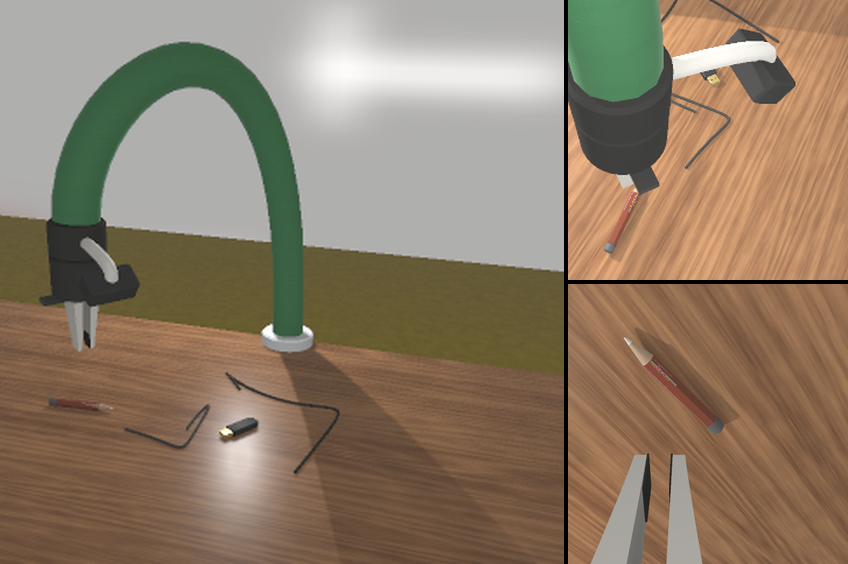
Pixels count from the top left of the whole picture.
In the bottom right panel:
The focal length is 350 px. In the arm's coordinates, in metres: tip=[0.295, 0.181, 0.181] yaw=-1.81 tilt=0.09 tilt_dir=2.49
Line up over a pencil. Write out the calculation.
Pencil: at (677, 388)
Going straight down, the gripper lands at: (673, 363)
Gap right in the picture ≈ 0.002 m
Gap up in the picture ≈ -0.012 m
Picture right, in the arm's axes = (cos(yaw), sin(yaw)) = (cos(-1.81), sin(-1.81)) = (-0.237, -0.972)
Picture up, in the arm's axes = (-sin(yaw), cos(yaw)) = (0.972, -0.237)
Move = gap right × picture right + gap up × picture up = 0.002 × (-0.237, -0.972) + (-0.012) × (0.972, -0.237) = (-0.012, 0.001) m
New position = tip + move = (0.295, 0.181) + (-0.012, 0.001) = (0.283, 0.182) m
Length of the move = √((-0.012)² + 0.001²) = 0.012 m
Lined up before moving (within 0.02 m)? 0.012 < 0.02, so yes
